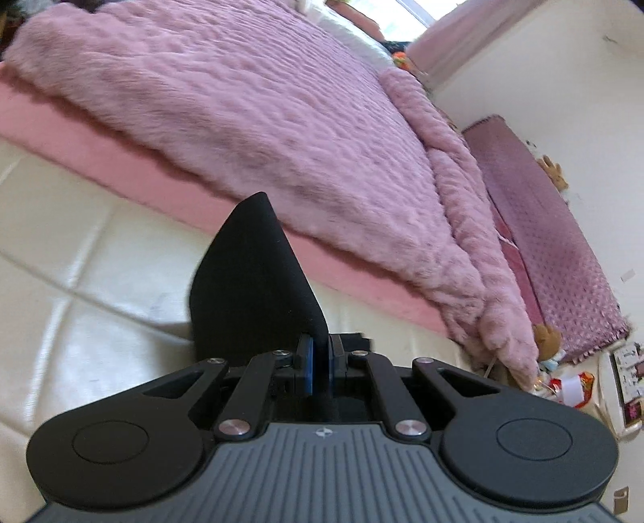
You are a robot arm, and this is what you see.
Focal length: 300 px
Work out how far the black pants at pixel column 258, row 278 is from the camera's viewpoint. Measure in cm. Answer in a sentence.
It's about 16.8 centimeters away.

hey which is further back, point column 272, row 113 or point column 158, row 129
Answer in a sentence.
Point column 272, row 113 sits farther back.

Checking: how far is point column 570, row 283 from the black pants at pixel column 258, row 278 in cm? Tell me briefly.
About 149.8 centimeters.

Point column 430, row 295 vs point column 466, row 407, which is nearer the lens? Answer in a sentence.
Pretty sure it's point column 466, row 407.

